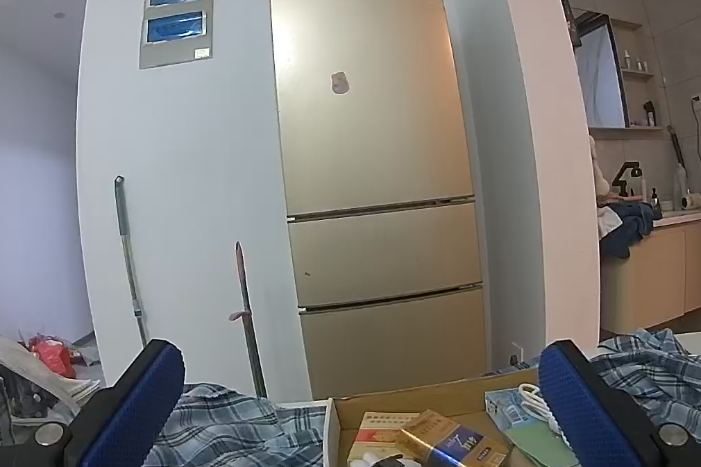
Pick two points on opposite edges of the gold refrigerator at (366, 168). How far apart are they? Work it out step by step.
Actual span ≈ 51.2 cm
Opposite edges: (284, 176), (468, 159)
Span in pixels = sqrt((468 - 284)^2 + (176 - 159)^2) = 185 px
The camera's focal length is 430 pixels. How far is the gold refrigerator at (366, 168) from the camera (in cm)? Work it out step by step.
Distance = focal length * actual span / span in pixels = 430 * 51.2 / 185 = 119.0 cm
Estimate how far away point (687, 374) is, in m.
0.312
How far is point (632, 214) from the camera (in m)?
1.297
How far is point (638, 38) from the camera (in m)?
1.799
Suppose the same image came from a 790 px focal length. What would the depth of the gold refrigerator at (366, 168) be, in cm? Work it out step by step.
Distance = focal length * actual span / span in pixels = 790 * 51.2 / 185 = 218.6 cm
